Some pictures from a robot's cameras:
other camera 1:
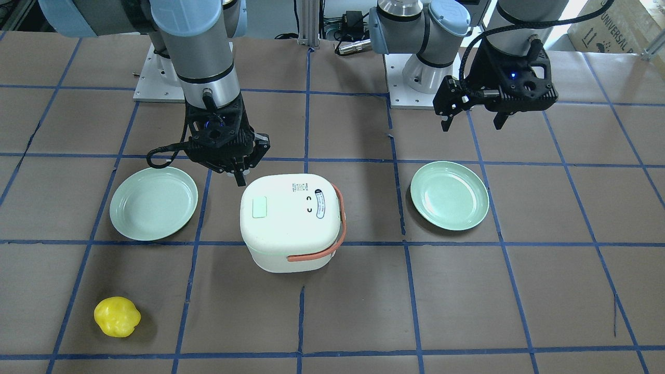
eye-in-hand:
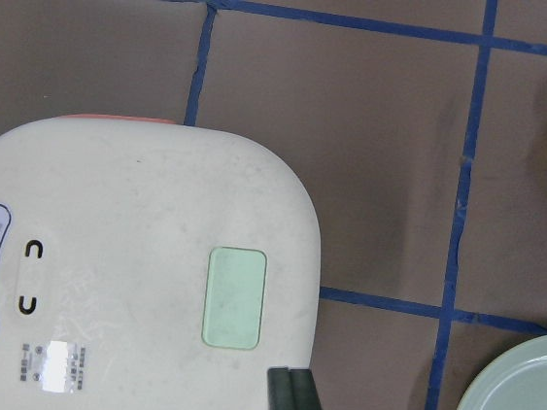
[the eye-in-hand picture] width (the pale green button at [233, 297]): 0.026 meters
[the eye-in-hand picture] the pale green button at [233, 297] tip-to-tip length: 0.044 meters
